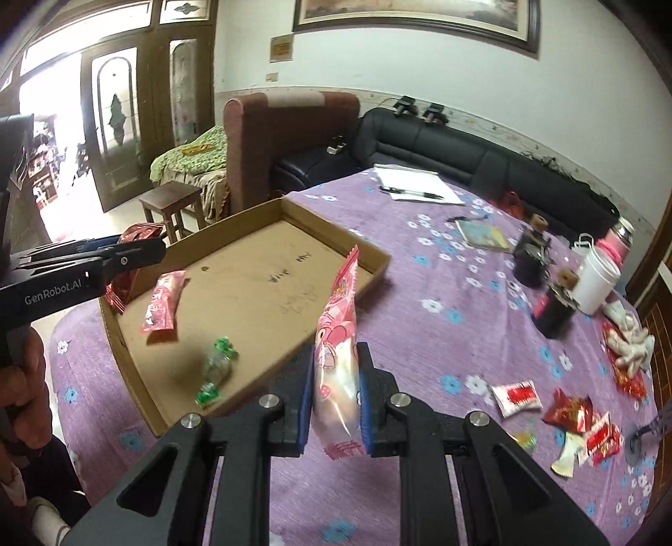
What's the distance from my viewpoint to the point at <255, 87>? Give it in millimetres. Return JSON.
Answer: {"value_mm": 2021}
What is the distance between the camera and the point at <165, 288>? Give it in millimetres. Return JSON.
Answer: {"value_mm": 247}
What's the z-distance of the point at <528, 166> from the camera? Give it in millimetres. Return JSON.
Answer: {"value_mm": 1013}
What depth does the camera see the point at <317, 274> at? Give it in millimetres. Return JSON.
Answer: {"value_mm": 314}
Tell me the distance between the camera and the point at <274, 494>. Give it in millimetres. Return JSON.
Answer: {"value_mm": 140}
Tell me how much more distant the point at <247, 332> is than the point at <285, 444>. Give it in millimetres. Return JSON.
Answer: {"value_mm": 183}
